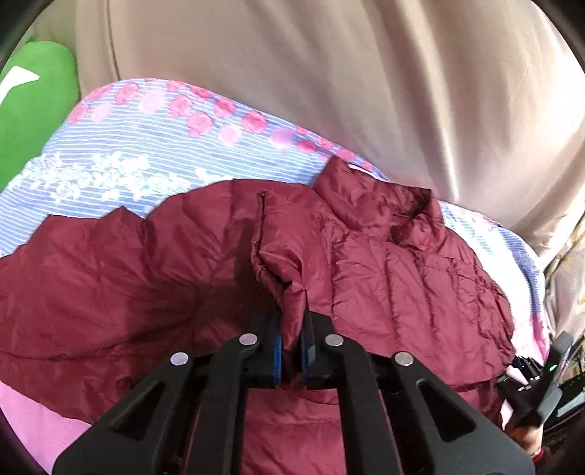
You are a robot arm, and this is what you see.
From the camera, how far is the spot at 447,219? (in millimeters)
~369 millimeters.
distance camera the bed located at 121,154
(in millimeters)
~201 millimeters.
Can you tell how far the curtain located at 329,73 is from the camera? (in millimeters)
~218 millimeters.
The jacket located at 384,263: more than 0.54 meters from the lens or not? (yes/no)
No.
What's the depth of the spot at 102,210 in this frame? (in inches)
~7.3 inches.
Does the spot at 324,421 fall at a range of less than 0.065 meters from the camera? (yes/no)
No.
